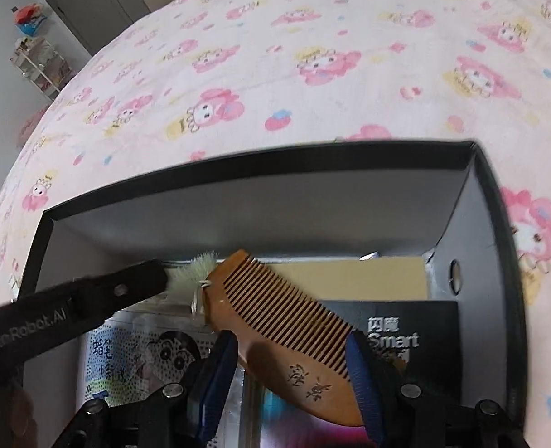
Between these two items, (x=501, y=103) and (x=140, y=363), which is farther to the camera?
(x=501, y=103)

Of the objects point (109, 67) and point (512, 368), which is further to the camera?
point (109, 67)

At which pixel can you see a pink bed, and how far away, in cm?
[340, 45], 31.5 cm

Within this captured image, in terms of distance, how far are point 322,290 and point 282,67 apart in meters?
0.291

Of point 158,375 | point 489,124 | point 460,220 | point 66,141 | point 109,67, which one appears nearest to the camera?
point 460,220

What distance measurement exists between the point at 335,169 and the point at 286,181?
0.077 feet

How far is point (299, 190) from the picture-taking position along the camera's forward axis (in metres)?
0.132

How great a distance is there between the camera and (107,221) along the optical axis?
17.9 centimetres

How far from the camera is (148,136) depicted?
0.338 metres

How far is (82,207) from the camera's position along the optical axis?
0.167m

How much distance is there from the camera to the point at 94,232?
195 millimetres

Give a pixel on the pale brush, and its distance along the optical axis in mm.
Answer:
(193,276), 174 mm

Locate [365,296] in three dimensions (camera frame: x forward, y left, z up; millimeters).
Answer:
(149, -51, -41)

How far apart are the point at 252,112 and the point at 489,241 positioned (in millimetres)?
266

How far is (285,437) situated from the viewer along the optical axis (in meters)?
0.110

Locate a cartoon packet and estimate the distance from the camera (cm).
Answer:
[150,353], 15.8 cm

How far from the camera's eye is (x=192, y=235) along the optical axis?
0.183 metres

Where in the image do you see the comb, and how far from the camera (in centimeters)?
(290, 340), 12.7 centimeters

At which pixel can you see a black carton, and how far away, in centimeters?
(413, 344), 11.5 centimeters

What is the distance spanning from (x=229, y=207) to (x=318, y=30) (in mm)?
367

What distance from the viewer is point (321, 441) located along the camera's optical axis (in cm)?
10.4

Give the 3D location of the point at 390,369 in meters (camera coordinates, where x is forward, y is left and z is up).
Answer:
(0.080, -0.039, -0.049)
